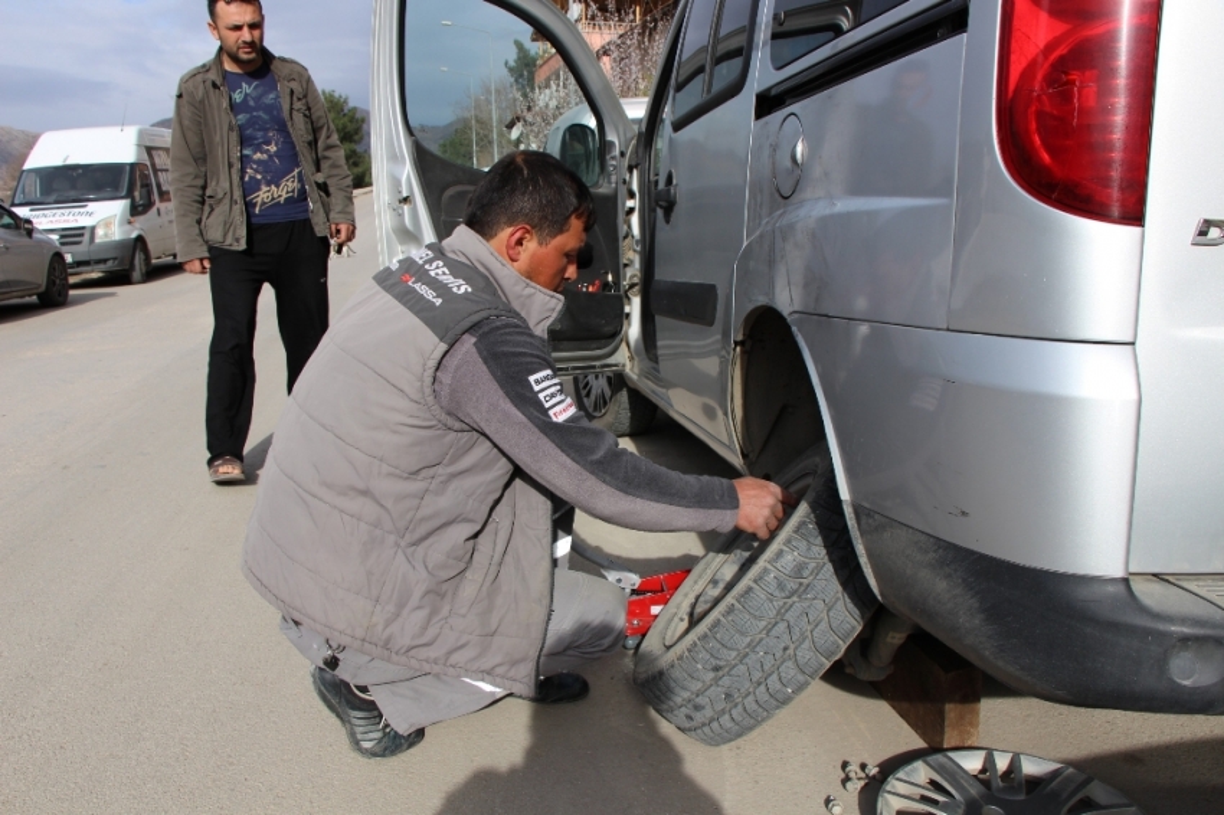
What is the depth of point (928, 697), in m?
2.004
